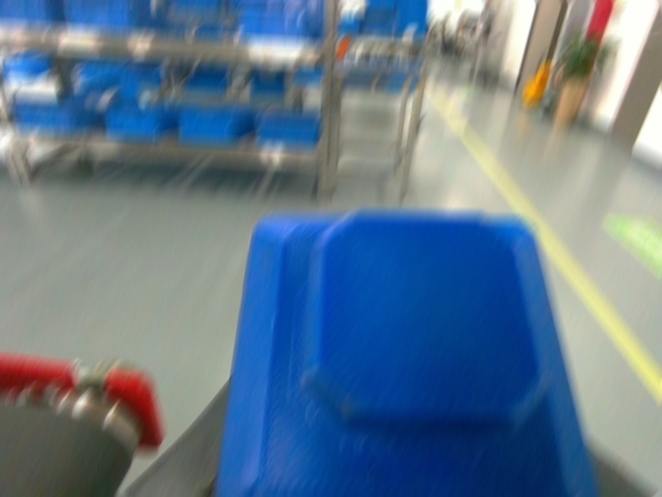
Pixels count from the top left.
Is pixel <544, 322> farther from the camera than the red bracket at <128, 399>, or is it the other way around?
red bracket at <128, 399>
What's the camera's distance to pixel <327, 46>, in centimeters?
223.5
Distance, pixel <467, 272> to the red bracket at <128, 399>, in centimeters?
40.7
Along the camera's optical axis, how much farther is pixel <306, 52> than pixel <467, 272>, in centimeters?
207.0
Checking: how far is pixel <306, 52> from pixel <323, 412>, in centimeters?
234.8
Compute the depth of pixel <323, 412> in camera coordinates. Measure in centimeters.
6.1
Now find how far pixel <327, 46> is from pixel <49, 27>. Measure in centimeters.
142.9
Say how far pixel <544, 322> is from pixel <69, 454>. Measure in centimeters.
38.5
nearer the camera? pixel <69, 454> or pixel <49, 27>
pixel <69, 454>
